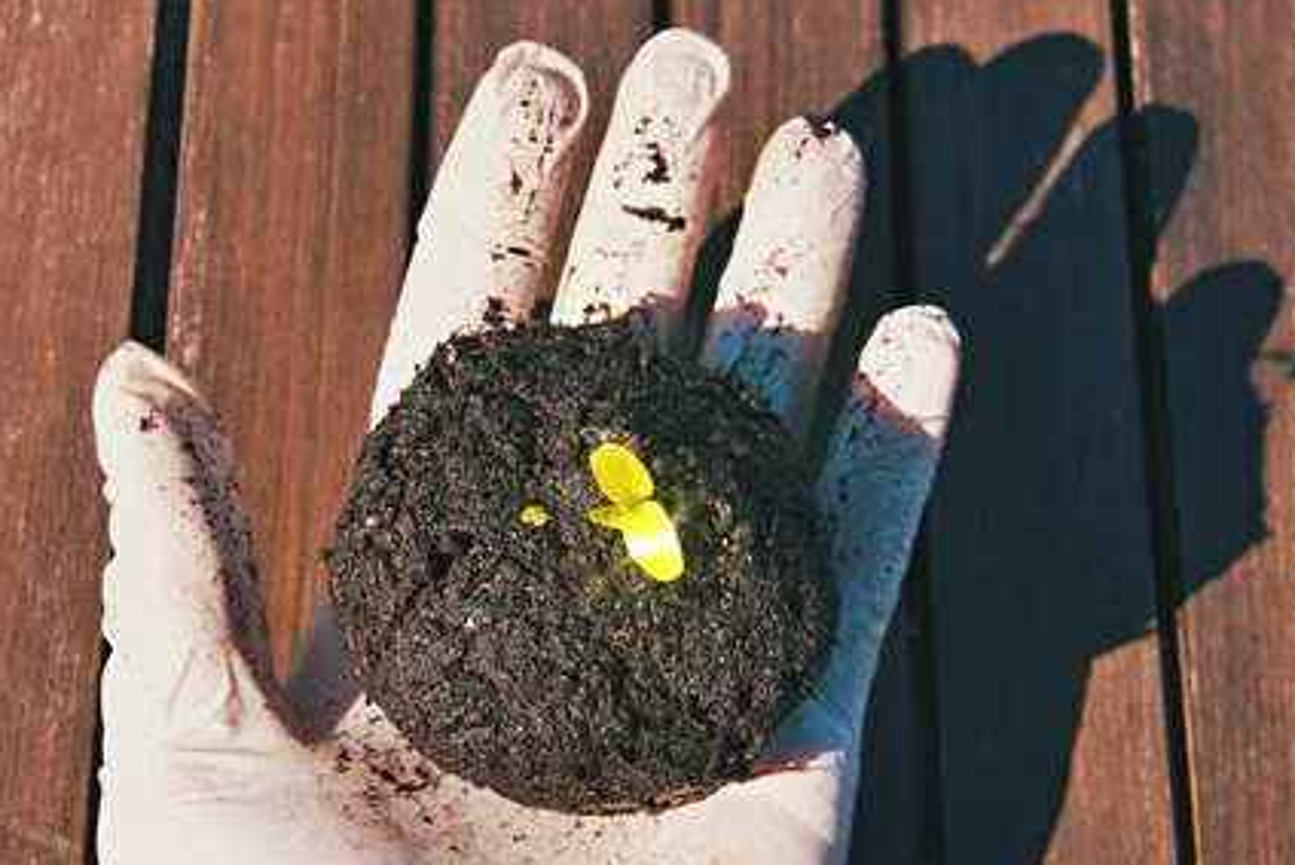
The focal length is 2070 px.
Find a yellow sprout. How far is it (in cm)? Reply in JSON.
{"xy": [636, 511], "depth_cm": 29.1}
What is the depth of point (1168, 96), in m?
0.423
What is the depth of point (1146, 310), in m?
0.415
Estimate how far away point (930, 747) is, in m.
0.391
